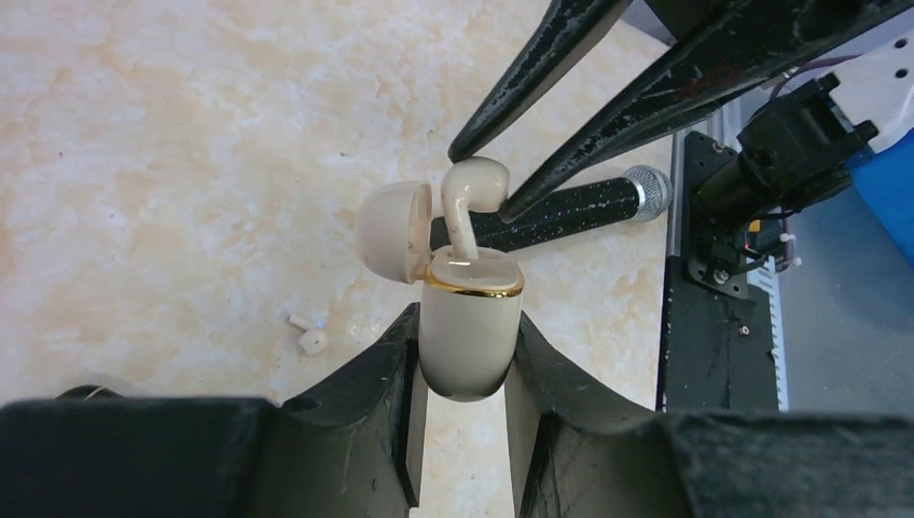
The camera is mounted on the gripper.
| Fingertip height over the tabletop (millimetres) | 176 |
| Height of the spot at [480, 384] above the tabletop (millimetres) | 217 |
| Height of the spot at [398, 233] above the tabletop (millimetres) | 227 |
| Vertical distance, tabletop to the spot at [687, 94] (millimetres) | 258 |
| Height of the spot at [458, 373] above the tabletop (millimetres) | 218 |
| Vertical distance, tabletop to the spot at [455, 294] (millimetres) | 229 |
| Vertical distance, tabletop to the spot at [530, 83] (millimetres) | 239 |
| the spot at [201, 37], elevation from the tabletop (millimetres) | 0 |
